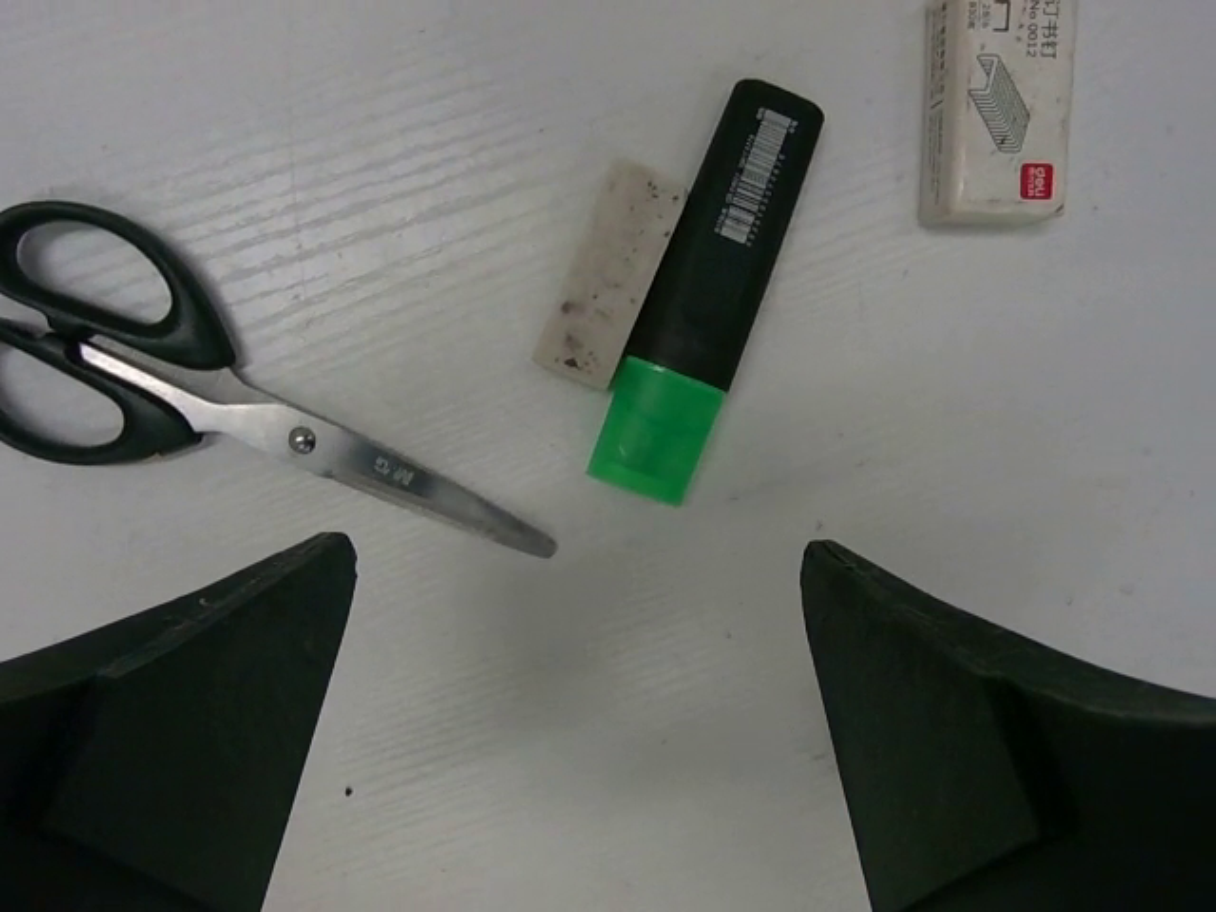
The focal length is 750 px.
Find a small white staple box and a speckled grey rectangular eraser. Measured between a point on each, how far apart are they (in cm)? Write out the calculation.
Small white staple box: at (998, 103), depth: about 17.4 cm
Speckled grey rectangular eraser: at (608, 278), depth: about 18.2 cm
Difference in the image plane: about 10.1 cm
Depth difference = 18.2 - 17.4 = 0.8 cm
Total distance = sqrt(difference in the image plane^2 + depth difference^2) = sqrt(10.1^2 + 0.8^2) = 10.1 cm
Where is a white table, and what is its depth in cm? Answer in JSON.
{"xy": [380, 114], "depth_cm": 18.3}
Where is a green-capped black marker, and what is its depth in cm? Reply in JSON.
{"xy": [700, 312], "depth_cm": 18.0}
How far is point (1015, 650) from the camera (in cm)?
8.8
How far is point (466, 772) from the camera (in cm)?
21.1
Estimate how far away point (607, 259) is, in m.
0.181
